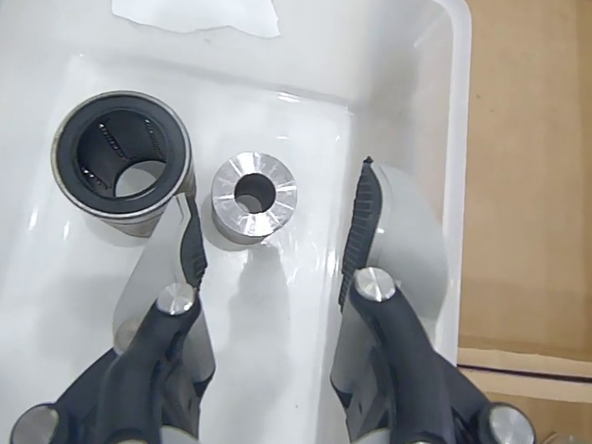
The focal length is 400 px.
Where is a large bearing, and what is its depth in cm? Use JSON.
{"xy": [120, 152], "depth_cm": 19.5}
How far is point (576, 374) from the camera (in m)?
0.17
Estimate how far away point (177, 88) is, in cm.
23.5
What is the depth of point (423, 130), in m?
0.17
